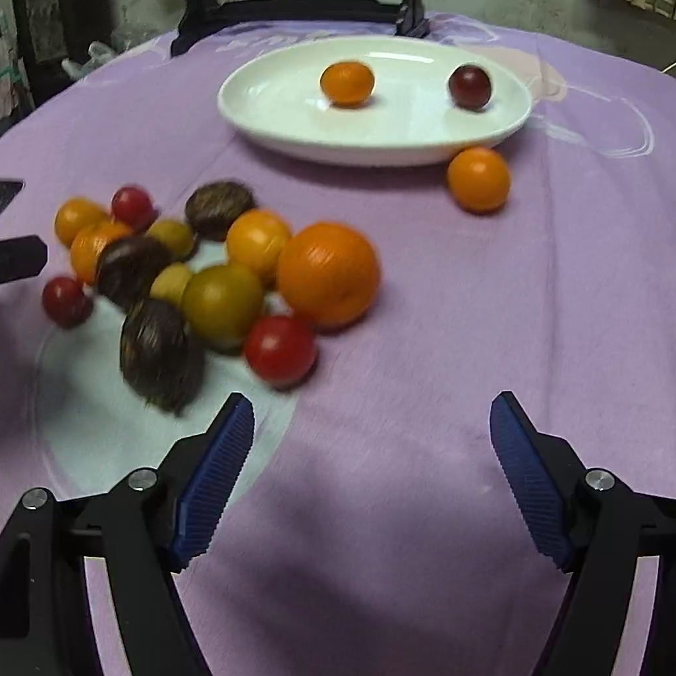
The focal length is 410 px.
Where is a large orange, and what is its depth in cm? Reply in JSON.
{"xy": [329, 274], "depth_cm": 15.8}
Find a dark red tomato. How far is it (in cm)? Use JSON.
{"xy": [281, 342], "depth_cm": 15.2}
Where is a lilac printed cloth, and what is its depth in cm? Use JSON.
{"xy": [636, 292], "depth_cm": 19.4}
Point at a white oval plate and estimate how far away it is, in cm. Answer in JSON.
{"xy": [409, 122], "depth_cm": 29.7}
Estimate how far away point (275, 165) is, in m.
0.266
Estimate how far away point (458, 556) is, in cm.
12.1
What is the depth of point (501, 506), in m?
0.132
